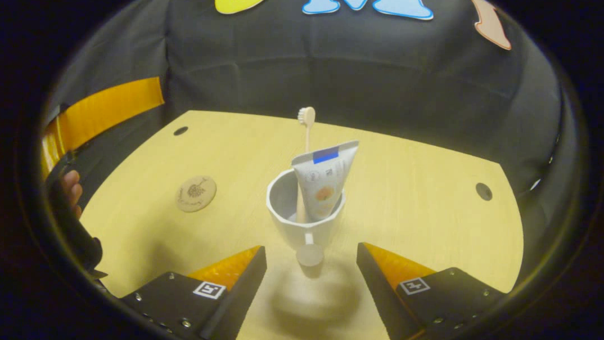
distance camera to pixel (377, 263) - 0.102 metres.
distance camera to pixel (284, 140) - 0.424 metres.
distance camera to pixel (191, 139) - 0.466 metres.
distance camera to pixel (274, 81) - 0.535 metres.
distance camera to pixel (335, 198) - 0.143 metres.
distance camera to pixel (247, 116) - 0.547 metres.
